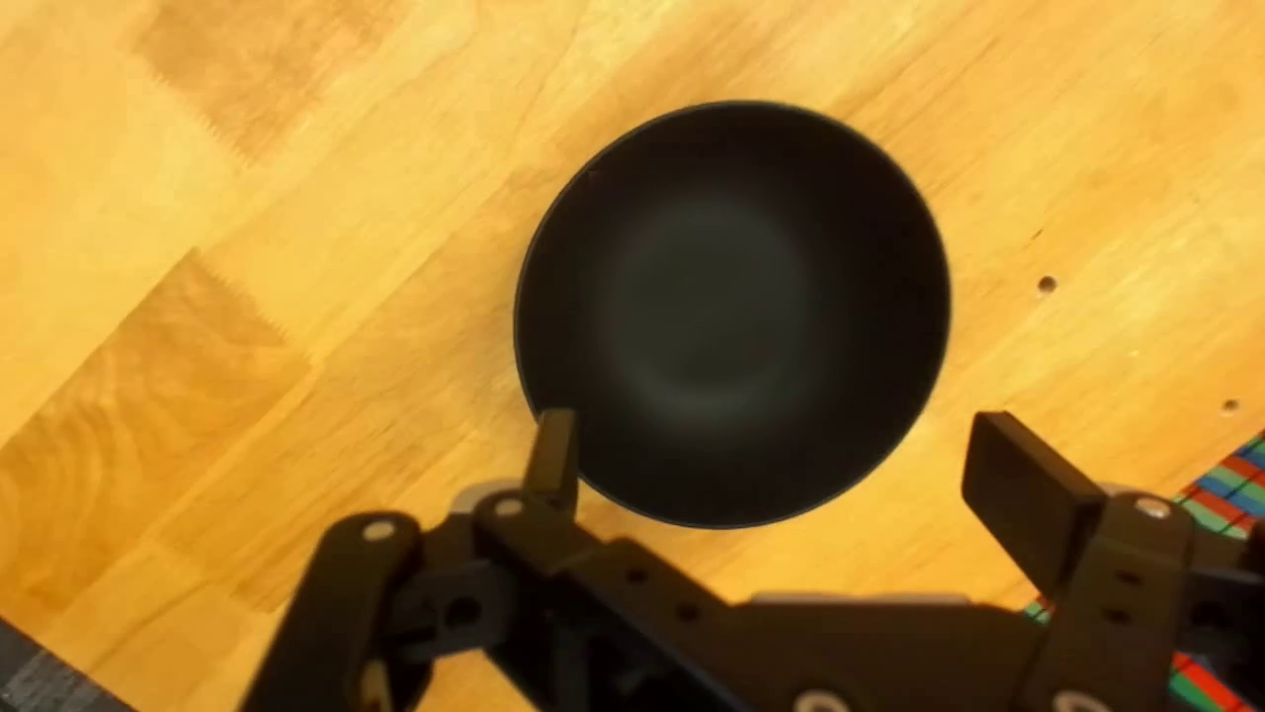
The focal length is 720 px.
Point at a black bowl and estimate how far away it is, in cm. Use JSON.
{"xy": [731, 310], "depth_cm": 36.1}
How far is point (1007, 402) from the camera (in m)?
0.39
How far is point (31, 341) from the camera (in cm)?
34.7
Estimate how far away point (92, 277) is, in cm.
34.0
